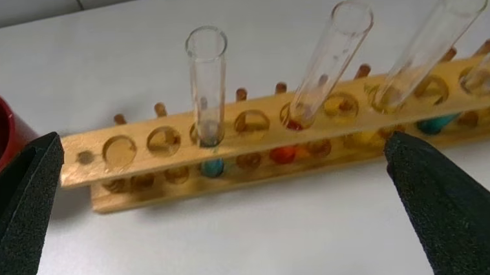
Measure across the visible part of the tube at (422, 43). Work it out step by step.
True size: about 1.9 cm
Endpoints: (413, 36), (441, 58)
Apparent size = sqrt((441 - 413)^2 + (58 - 36)^2) = 36 px
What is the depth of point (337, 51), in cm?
19.7
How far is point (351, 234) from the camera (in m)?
0.326
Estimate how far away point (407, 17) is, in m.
0.393
